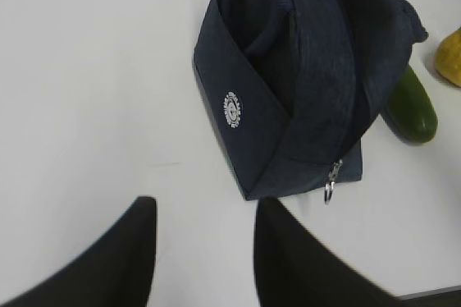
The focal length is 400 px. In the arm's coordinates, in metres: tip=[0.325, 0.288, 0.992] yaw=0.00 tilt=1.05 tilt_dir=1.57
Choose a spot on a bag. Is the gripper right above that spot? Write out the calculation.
Bag: pixel (298, 64)
Spot straight below the gripper: below the image
Gap right in the image ≈ 0.062 m
Gap up in the image ≈ 0.139 m
Image right, in the arm's axes = (cos(yaw), sin(yaw)) = (cos(0.00), sin(0.00)) = (1.000, 0.000)
Image up, in the arm's axes = (-sin(yaw), cos(yaw)) = (0.000, 1.000)
Move = gap right × image right + gap up × image up = 0.062 × (1.000, 0.000) + 0.139 × (0.000, 1.000) = (0.062, 0.139) m
Goal = tip + move = (0.325, 0.288) + (0.062, 0.139) = (0.387, 0.427) m
Distance to move = √(0.062² + 0.139²) = 0.152 m
Lined up (within 0.02 m)? 0.152 ≥ 0.02, so no
